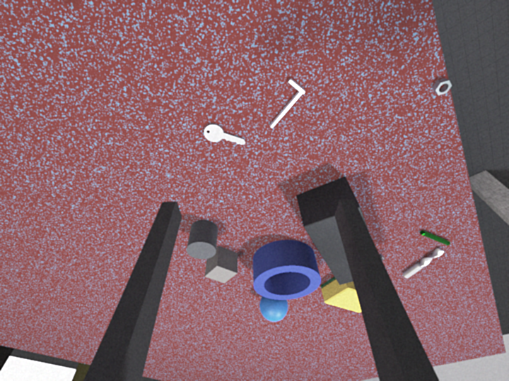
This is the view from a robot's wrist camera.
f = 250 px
Give me the side offset to the cylinder, measured from the fingertips. Use inches. Just the number. Count right as positive. -2.9
If the end effector travels 3 inches straight along where it's pointed, does it stop short of the cube seen at 222,265? Yes.
How far must I translate sideways so my jaws align with the cube seen at 222,265, in inches? Just the number. Use signs: + is right. -2.0
After going 10 inches forward, am I still short of the cylinder? No.
Quick one: is the hex key seen at 290,102 leftward of the tool tip? No.
Robot, how far forward along the gripper's axis is the hex key seen at 290,102 from your fingertips, in inches? Just the number. 6.3
If the jaws kept going straight ahead, would they pass within 1.2 inches of the key seen at 220,134? No.
Would you say the driver bit seen at 435,238 is left or right of the gripper? right
